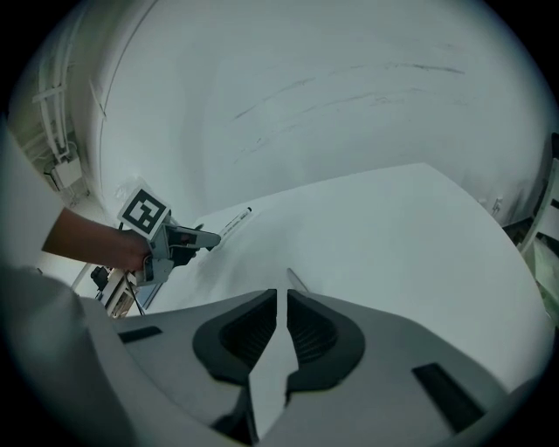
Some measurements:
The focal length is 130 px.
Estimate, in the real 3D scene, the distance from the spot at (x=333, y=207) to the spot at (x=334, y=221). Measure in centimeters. 4.2
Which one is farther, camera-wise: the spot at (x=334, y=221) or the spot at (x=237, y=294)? spot at (x=334, y=221)
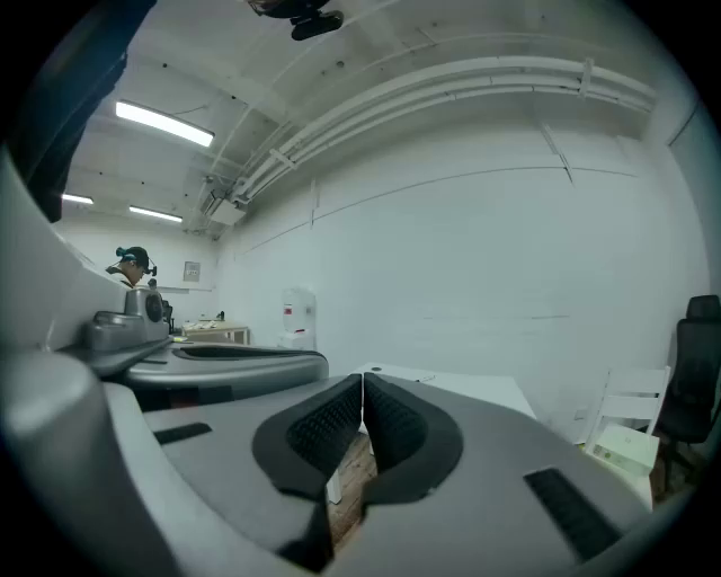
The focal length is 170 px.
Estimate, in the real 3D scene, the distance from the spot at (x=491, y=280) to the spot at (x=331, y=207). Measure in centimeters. 163.8
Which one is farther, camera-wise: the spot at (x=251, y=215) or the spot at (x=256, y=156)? spot at (x=251, y=215)
